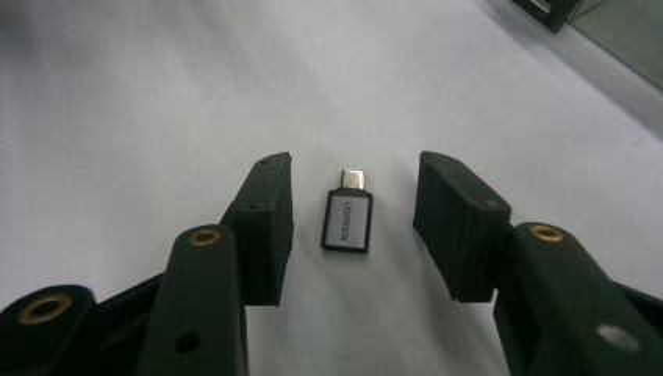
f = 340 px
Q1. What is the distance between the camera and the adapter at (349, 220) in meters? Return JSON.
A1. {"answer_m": 0.102}

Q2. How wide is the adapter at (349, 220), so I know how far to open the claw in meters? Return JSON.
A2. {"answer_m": 0.013}

